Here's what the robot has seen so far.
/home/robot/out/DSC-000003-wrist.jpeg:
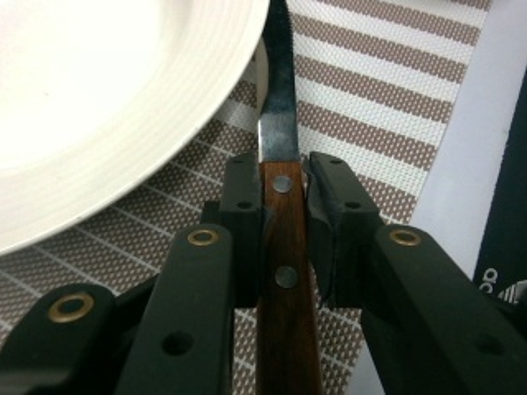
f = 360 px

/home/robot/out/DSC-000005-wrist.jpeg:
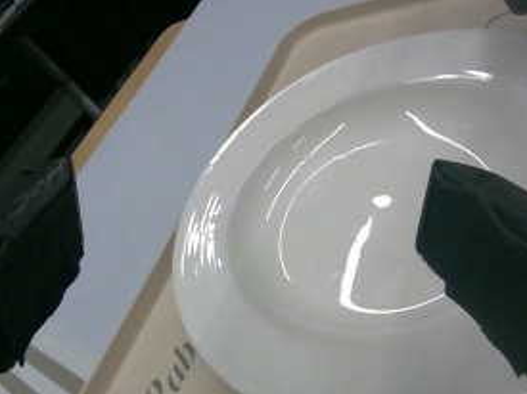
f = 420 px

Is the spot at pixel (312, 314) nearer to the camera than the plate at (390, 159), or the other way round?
The spot at pixel (312, 314).
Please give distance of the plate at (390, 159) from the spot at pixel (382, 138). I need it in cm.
1.8 cm.
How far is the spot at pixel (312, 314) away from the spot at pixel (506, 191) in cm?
13.7 cm.
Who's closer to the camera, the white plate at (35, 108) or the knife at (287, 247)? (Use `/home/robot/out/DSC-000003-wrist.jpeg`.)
The knife.
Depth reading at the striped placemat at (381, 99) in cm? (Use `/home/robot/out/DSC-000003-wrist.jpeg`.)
14.7 cm.
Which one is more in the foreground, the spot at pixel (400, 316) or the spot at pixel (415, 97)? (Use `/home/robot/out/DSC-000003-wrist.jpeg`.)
The spot at pixel (400, 316).
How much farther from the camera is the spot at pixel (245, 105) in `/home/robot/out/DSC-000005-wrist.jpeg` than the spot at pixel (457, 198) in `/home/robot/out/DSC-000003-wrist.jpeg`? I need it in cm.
20.9 cm.
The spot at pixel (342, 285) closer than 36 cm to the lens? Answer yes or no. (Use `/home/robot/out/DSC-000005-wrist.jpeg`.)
Yes.
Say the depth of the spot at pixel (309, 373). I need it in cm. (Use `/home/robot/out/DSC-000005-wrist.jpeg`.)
16.4 cm.
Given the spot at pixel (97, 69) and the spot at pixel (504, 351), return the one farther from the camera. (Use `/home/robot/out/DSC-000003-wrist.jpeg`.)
The spot at pixel (97, 69).
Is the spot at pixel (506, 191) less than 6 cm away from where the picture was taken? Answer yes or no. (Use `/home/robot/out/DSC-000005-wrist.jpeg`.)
No.
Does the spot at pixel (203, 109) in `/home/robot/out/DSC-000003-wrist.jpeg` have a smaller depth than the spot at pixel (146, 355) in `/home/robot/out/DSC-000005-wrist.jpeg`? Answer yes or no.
Yes.
